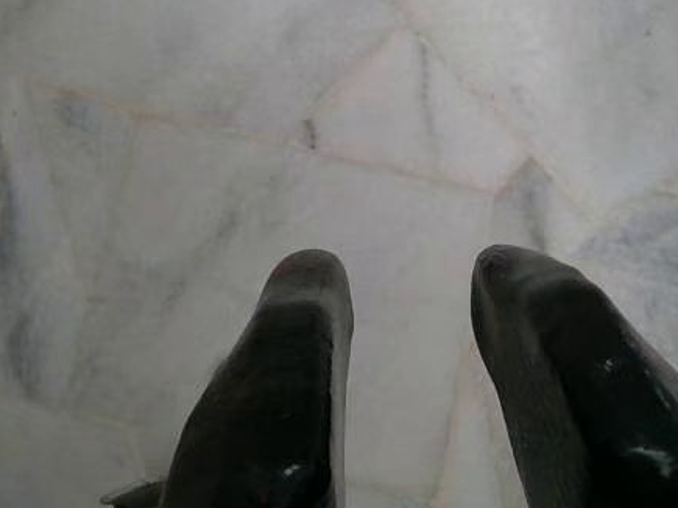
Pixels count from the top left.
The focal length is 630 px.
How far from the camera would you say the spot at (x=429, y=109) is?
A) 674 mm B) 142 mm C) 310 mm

A) 674 mm

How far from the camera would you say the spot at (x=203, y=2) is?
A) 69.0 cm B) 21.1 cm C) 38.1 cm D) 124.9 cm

A) 69.0 cm

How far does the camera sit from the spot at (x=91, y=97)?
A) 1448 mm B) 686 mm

B) 686 mm

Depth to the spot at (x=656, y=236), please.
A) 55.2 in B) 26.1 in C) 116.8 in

B) 26.1 in

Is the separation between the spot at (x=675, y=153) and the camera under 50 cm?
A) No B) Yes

A) No

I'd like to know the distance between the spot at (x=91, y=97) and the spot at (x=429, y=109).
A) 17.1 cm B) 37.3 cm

B) 37.3 cm

